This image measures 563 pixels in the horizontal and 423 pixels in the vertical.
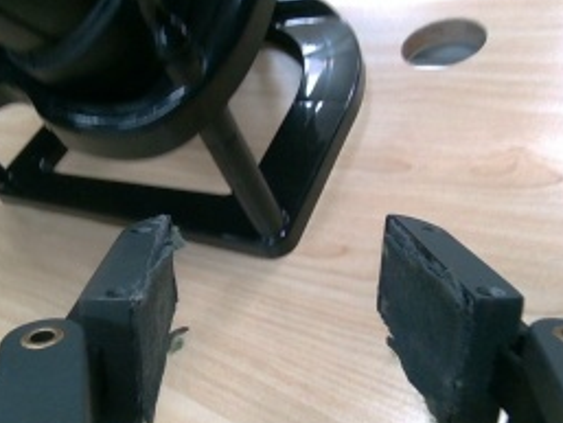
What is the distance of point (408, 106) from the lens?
11.22 inches

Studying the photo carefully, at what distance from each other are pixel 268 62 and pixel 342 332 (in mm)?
227

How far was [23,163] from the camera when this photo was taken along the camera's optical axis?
0.365 metres

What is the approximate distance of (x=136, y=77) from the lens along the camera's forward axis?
0.180 metres

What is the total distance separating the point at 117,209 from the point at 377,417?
0.197m

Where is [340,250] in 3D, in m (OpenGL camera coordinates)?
(0.028, -0.019, -0.235)

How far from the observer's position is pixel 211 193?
27.1 centimetres

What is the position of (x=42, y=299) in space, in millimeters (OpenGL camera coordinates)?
(-147, -54, -279)

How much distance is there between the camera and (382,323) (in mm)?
204

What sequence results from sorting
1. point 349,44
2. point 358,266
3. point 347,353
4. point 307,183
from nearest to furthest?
1. point 347,353
2. point 358,266
3. point 307,183
4. point 349,44

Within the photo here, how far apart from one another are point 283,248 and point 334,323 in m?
0.047

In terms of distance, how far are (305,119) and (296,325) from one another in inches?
5.04

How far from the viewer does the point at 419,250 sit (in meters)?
0.093

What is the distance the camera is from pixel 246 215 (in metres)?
0.252

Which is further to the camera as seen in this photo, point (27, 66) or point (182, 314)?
point (182, 314)

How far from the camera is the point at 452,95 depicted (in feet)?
0.916

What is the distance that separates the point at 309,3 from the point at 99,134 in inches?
9.58

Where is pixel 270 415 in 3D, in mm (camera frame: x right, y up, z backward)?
(-5, -85, -194)

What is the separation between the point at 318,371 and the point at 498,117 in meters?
0.162

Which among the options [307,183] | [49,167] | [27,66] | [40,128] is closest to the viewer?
[27,66]

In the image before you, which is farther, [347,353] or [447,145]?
[447,145]

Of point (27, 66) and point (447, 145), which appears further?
point (447, 145)

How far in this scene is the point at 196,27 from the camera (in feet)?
0.581
